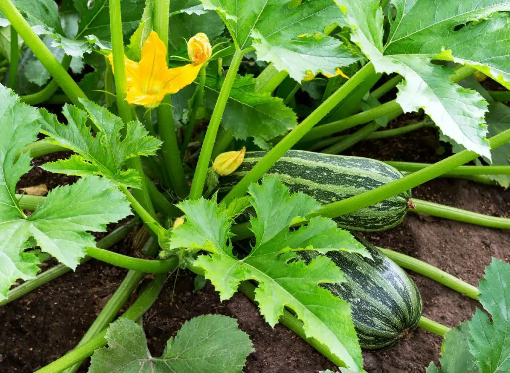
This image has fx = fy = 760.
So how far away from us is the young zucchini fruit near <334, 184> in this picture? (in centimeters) 113.9
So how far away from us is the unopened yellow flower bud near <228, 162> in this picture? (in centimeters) 109.4
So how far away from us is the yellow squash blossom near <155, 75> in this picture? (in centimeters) 99.2
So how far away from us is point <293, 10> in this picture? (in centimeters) 93.8
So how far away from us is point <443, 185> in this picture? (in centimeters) 140.4
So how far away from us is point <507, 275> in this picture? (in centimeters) 97.2
